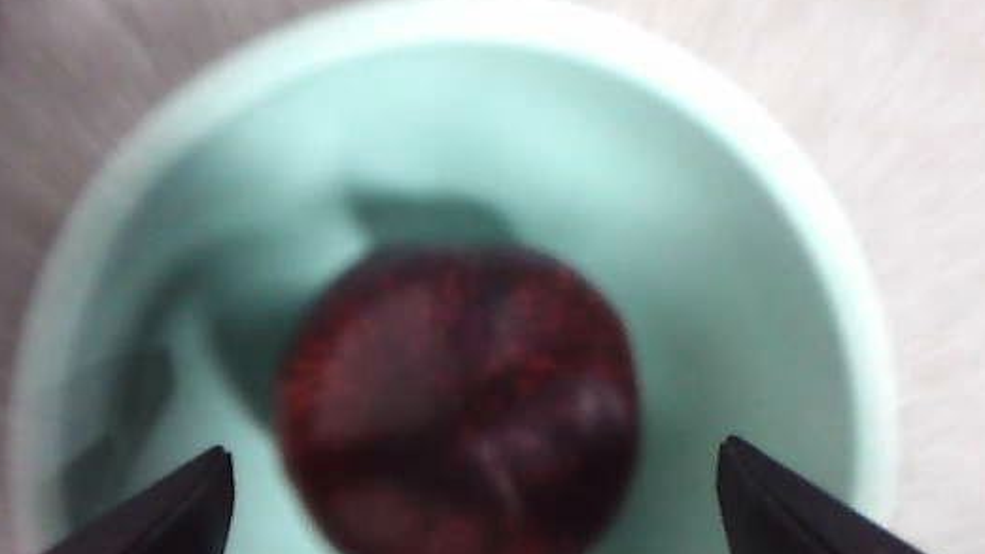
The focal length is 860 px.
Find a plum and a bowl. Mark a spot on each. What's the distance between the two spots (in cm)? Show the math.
Plum: at (458, 420), depth ≈ 11.6 cm
Bowl: at (808, 278), depth ≈ 13.1 cm
Offset across the image ≈ 5.6 cm
Depth offset = 13.1 - 11.6 = 1.5 cm
Total distance = √(offset across the image² + depth offset²) = √(5.6² + 1.5²) = 5.8 cm
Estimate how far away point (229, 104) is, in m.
0.124
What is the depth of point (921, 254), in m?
0.182
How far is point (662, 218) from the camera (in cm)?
15.1
